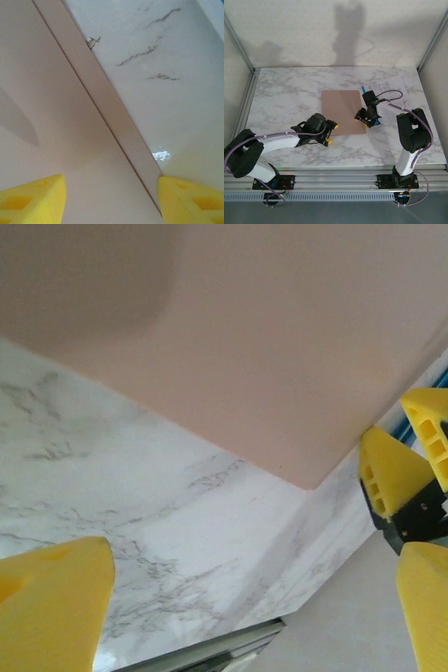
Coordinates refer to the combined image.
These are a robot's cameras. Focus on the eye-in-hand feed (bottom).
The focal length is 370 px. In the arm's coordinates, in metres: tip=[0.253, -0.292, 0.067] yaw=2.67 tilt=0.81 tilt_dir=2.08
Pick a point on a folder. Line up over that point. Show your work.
Folder: pixel (235, 332)
Going straight down, the gripper lands at: (145, 430)
Offset right in the image ≈ 0.038 m
Offset up in the image ≈ 0.020 m
Image right, in the arm's axes = (cos(yaw), sin(yaw)) = (cos(2.67), sin(2.67)) = (-0.891, 0.454)
Image up, in the arm's axes = (-sin(yaw), cos(yaw)) = (-0.454, -0.891)
Move = offset right * image right + offset up * image up = 0.038 * (-0.891, 0.454) + 0.020 * (-0.454, -0.891) = (-0.043, -0.001) m
New position = tip + move = (0.253, -0.292) + (-0.043, -0.001) = (0.210, -0.293) m
Distance to move = sqrt((-0.043)^2 + (-0.001)^2) = 0.043 m
Already lined up (within 0.02 m)? 0.043 >= 0.02, so no
